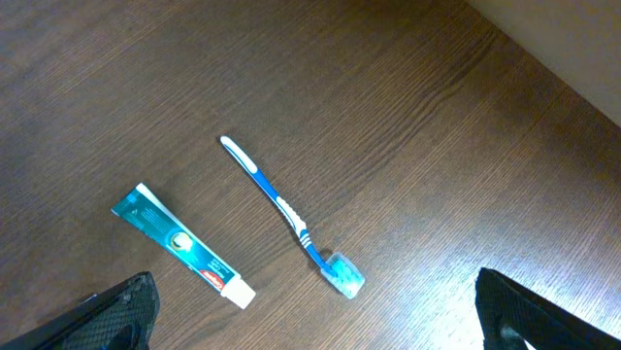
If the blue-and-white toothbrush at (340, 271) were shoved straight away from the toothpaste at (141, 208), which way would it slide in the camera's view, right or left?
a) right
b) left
a
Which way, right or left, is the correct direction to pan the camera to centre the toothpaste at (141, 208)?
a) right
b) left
b
